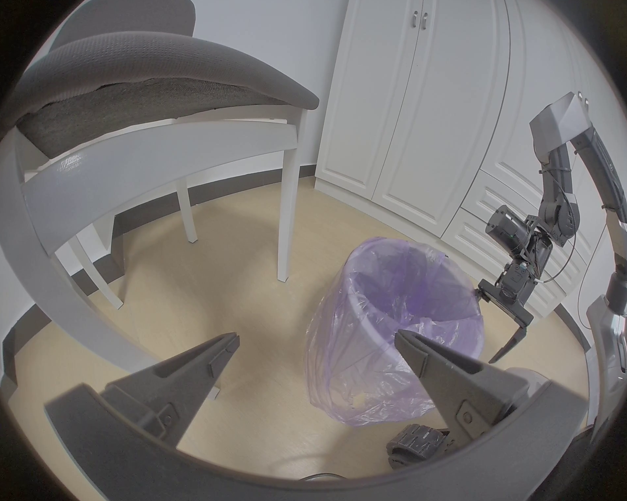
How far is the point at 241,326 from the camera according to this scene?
35.3 centimetres

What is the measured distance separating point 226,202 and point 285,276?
0.577 m

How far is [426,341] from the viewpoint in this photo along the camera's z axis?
0.066m

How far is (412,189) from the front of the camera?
69.8 centimetres

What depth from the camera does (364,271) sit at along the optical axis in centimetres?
24.0

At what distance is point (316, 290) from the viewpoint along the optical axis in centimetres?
47.4

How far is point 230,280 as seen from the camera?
44.7cm

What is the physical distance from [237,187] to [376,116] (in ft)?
2.650

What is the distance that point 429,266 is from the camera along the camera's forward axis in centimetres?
26.7

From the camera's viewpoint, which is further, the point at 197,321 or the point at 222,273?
the point at 222,273

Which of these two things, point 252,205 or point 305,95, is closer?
point 305,95

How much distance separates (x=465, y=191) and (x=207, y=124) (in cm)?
85.7

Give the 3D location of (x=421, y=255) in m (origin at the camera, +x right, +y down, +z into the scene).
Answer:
(0.195, 0.009, 0.277)

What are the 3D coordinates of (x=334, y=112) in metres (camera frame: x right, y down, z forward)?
(0.112, -0.738, 0.747)

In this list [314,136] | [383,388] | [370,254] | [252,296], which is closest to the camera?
[383,388]

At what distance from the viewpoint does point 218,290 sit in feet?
1.354

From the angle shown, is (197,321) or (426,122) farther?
(426,122)

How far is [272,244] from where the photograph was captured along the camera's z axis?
59.2 cm

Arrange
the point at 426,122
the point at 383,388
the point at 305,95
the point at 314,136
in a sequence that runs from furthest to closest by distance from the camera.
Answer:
the point at 314,136, the point at 426,122, the point at 305,95, the point at 383,388

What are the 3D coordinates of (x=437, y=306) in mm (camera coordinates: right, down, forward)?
(213, 97, 245)

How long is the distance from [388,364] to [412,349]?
91 millimetres

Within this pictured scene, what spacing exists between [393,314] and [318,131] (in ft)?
4.178

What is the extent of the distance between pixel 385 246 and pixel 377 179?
0.651 metres
